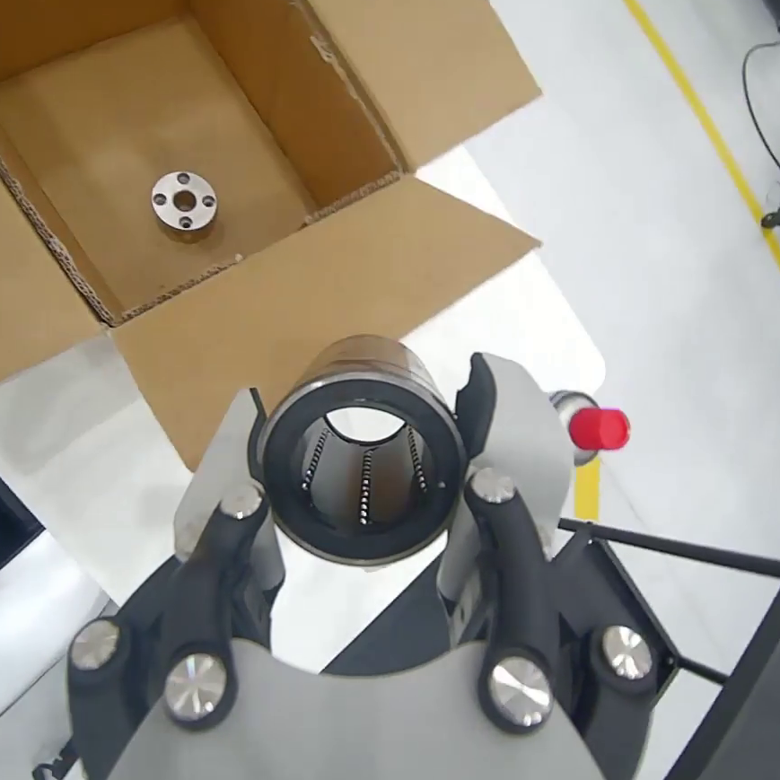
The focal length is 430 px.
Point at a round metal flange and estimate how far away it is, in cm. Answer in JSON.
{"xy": [184, 201], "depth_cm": 39.3}
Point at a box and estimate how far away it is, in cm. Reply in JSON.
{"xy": [8, 92], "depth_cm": 35.4}
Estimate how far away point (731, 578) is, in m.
1.492
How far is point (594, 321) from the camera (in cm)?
139.2
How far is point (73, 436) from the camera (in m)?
0.375
